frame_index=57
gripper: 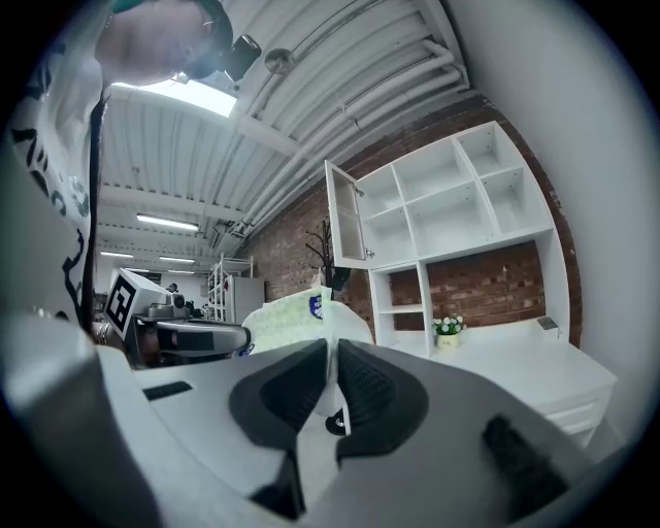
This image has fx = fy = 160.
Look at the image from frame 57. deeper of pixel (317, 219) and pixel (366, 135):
pixel (317, 219)
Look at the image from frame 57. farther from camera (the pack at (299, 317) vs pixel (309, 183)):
pixel (309, 183)
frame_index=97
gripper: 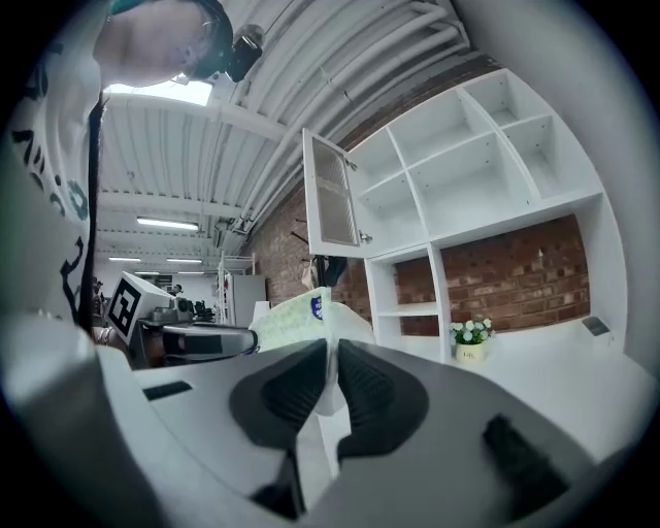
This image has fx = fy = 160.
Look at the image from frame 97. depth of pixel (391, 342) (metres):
0.70
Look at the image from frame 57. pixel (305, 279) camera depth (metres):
1.86
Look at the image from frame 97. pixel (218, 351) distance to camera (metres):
0.12
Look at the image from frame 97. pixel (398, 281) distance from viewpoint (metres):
0.89
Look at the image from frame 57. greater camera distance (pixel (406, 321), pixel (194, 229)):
pixel (194, 229)
